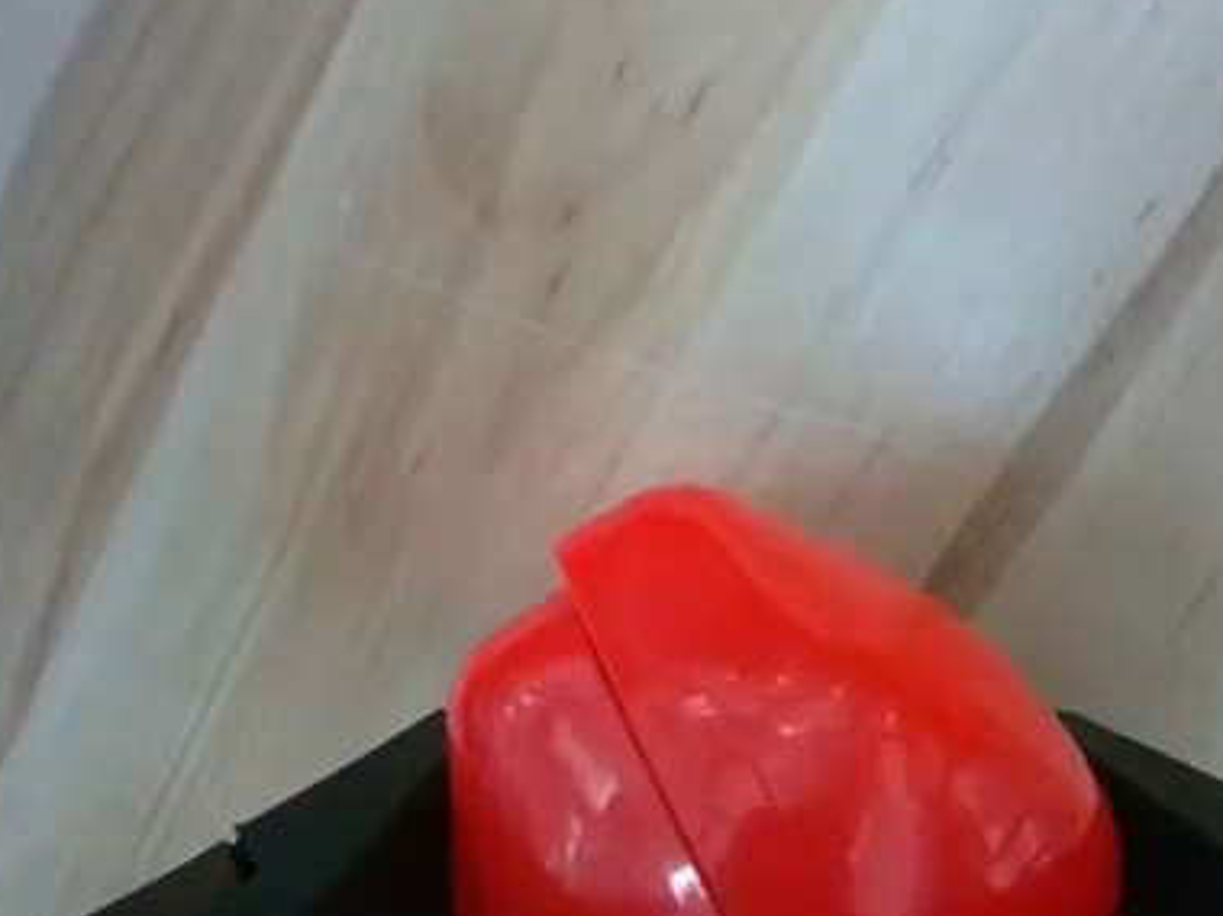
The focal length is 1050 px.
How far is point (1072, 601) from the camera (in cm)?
11.9
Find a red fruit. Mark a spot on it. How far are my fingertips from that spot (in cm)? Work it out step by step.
Where the fingertips would meet: pixel (754, 758), depth ~ 11.0 cm
Red fruit: pixel (782, 862), depth ~ 7.7 cm
Ahead = object depth - fingertip depth = 7.7 - 11.0 = -3.3 cm
Right of the fingertips ~ -0.1 cm
Down from the fingertips ~ 0.2 cm
Distance = sqrt(ahead**2 + right**2 + down**2) = sqrt((-3.3)**2 + (-0.1)**2 + 0.2**2) = 3.3 cm
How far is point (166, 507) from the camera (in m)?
0.11
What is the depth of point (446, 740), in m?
0.10
